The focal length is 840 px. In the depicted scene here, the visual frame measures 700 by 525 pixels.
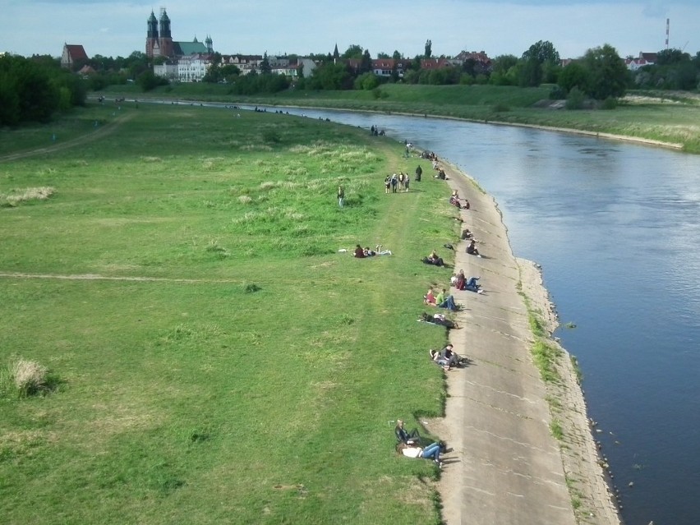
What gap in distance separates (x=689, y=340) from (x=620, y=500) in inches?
513

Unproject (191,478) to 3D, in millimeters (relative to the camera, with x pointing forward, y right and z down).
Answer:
(17469, -3304, 4491)

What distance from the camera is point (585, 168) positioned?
79625mm

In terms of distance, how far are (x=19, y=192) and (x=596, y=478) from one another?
141 ft

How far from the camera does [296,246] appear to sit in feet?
130

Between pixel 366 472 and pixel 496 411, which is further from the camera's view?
pixel 496 411

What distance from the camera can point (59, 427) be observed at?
19688mm

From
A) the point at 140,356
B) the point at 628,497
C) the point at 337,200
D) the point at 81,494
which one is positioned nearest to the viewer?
the point at 81,494

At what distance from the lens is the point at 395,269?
3544 cm

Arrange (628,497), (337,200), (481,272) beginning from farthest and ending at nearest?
(337,200) → (481,272) → (628,497)

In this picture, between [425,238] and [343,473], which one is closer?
[343,473]

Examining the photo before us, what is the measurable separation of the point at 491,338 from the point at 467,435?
28.2 feet

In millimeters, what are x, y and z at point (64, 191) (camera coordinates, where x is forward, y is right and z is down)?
(55531, -18862, -4722)

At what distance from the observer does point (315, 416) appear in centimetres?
2067

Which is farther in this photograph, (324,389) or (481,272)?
(481,272)

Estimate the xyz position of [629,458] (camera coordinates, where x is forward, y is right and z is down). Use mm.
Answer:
(21641, 7203, 5034)

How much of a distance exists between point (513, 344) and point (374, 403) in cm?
884

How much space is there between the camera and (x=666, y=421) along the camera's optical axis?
2402cm

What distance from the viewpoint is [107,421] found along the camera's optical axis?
20.1 meters

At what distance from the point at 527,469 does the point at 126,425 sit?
958 centimetres

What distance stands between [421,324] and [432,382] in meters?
5.15

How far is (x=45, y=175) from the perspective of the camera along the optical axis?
6156 cm

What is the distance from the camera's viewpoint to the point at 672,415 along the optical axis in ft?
80.2
